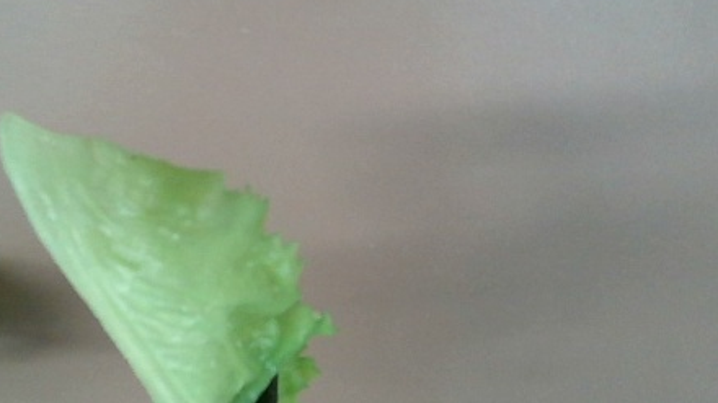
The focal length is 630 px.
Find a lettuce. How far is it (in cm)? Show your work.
Position in the image: (168, 253)
Edges: (113, 339), (295, 251)
Size in pixels = √((295 − 113)² + (339 − 251)²) = 202 px
Real size ≈ 4.6 cm
Distance = focal length × real size / size in pixels = 630 × 4.6 / 202 = 14.3 cm
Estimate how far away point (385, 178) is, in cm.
36.5
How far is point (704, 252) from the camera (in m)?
0.39
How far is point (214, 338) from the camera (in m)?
0.14
